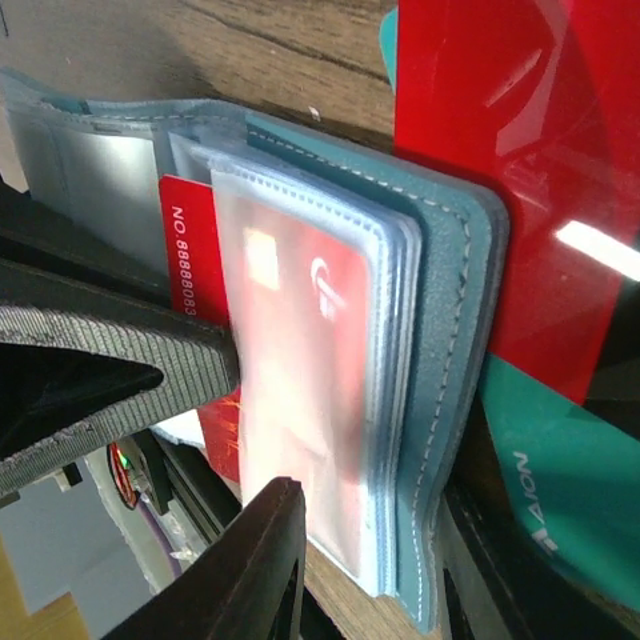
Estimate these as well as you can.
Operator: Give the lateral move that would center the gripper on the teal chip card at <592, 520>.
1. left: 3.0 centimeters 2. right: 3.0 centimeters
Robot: 2.
